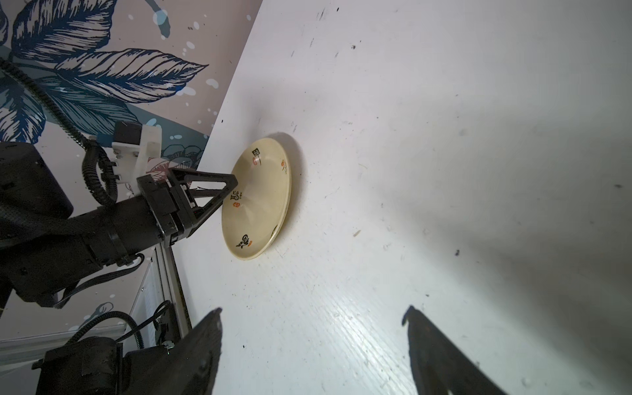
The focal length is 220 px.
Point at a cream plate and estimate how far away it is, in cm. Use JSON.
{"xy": [255, 206], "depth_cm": 30.6}
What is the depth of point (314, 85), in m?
0.276
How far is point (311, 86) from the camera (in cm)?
27.9
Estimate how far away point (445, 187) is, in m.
0.156
